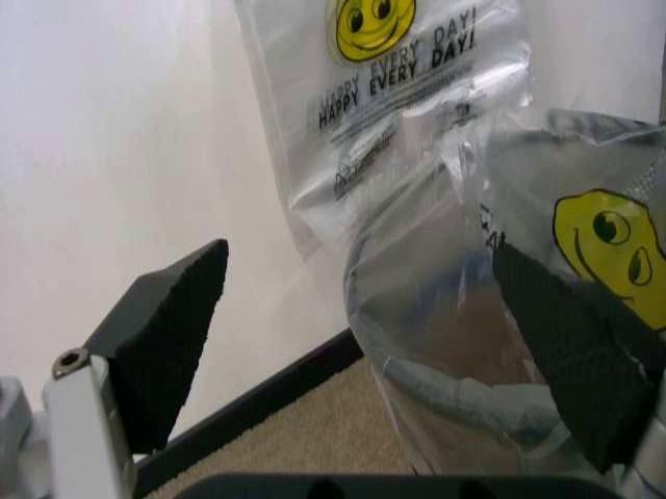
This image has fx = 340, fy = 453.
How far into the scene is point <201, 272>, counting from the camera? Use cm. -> roughly 10.0 cm
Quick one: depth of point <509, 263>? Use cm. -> roughly 11.7 cm
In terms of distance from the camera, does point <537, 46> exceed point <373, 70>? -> yes
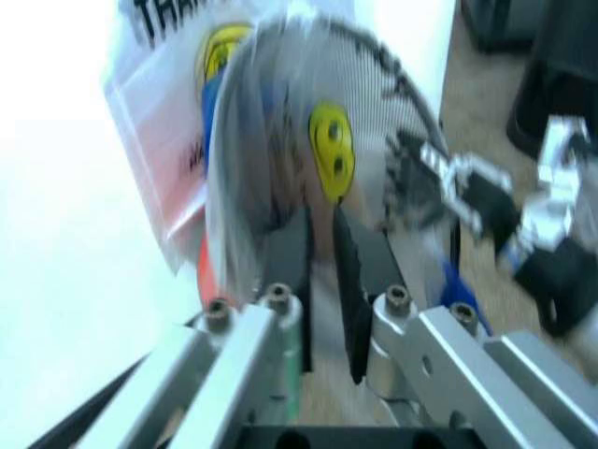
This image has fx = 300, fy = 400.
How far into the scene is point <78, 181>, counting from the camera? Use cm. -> roughly 37.4 cm
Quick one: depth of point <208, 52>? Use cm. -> roughly 38.0 cm
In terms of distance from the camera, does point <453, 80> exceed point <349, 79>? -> yes
